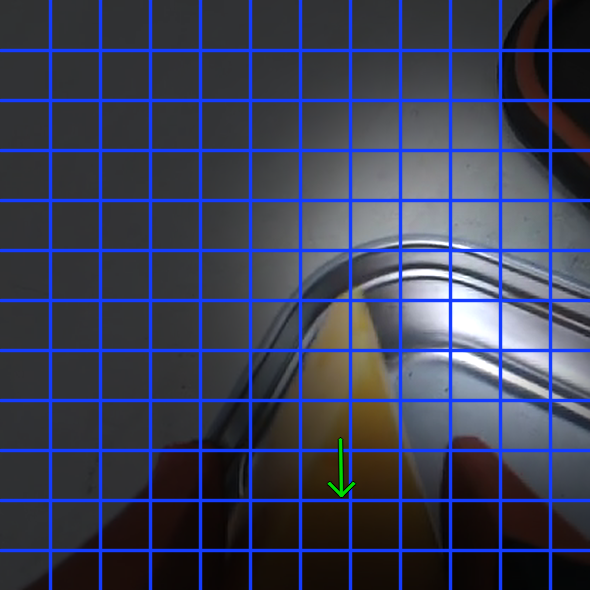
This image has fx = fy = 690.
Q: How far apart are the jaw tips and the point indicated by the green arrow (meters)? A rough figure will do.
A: 0.03 m
